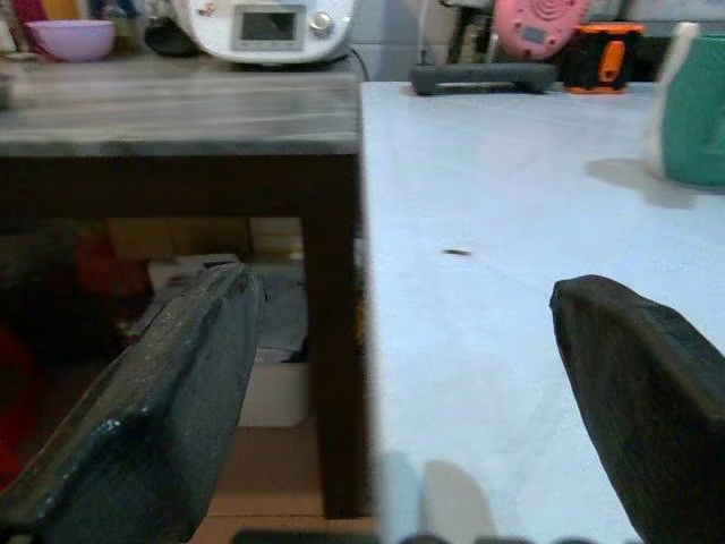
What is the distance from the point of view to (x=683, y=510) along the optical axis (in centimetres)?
6.2

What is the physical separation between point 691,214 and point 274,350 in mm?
712

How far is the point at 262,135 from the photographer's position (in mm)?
438

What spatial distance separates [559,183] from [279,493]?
2.622ft

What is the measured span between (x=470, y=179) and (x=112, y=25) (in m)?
0.869

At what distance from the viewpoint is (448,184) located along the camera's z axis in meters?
0.325

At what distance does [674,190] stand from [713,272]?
0.115 metres

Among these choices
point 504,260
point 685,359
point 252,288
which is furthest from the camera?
point 504,260

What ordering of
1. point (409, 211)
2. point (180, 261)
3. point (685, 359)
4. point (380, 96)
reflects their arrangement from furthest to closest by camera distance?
point (180, 261)
point (380, 96)
point (409, 211)
point (685, 359)

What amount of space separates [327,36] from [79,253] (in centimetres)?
77.5

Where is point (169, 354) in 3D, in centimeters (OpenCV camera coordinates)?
(-2.7, 1.3, 6.5)

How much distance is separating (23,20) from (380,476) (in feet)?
3.830

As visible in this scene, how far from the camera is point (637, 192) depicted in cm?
31.2

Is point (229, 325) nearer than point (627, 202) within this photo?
Yes

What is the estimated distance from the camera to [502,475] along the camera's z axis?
0.128 meters

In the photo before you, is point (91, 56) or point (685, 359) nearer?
point (685, 359)

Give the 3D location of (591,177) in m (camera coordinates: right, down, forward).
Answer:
(0.171, -0.064, 0.339)

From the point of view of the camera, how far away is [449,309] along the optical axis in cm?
19.5

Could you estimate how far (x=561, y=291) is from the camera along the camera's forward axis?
9.9cm

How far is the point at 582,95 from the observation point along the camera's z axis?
625 mm

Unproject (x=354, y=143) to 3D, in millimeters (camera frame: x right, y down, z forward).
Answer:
(-7, -115, 436)

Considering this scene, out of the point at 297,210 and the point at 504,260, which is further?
the point at 297,210

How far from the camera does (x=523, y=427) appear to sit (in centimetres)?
14.2
